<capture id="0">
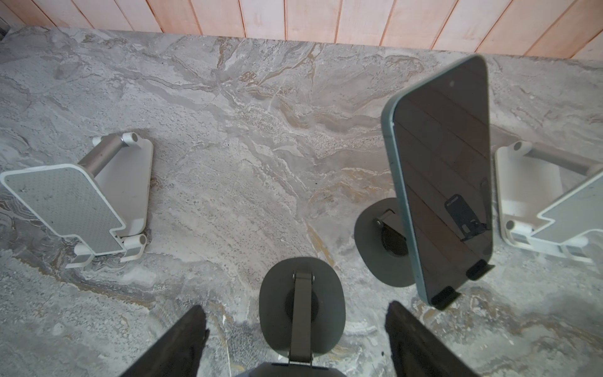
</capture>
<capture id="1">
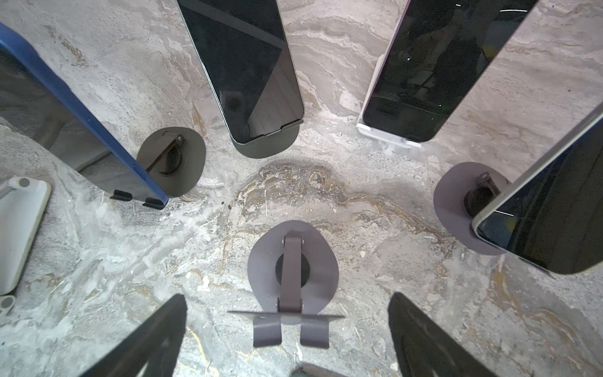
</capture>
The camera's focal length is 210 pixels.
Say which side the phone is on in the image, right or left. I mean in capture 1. right
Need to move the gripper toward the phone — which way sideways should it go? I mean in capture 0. right
